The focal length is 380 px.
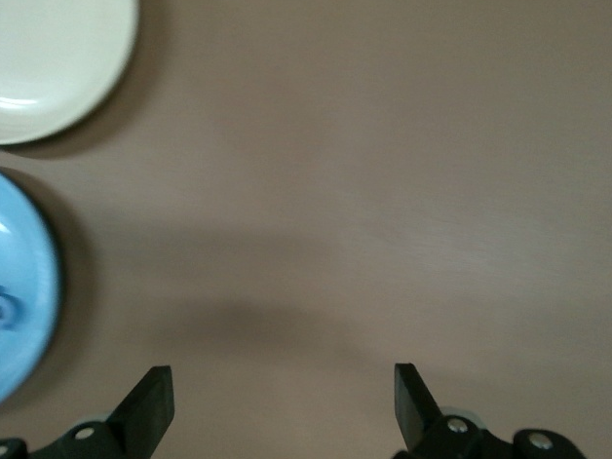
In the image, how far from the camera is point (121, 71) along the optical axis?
11.51 inches

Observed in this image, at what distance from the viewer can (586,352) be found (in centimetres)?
27.7

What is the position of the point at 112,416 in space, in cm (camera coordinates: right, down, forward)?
(-6.0, 5.8, 11.5)

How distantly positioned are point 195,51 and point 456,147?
0.702 ft

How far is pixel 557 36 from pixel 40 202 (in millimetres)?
415

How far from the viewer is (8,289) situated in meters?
0.29

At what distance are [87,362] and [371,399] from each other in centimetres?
21.9

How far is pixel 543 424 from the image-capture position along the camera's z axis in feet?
0.91

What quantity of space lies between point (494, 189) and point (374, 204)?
91mm

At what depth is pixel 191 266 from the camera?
28.9cm

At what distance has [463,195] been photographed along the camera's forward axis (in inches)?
11.13

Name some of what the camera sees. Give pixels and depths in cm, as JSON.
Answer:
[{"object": "blue plate", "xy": [25, 289], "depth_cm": 28.6}]

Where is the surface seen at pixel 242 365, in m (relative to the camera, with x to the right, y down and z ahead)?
(-0.048, 0.104, 0.285)

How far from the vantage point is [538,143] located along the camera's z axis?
11.02 inches

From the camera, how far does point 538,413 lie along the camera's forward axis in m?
0.28
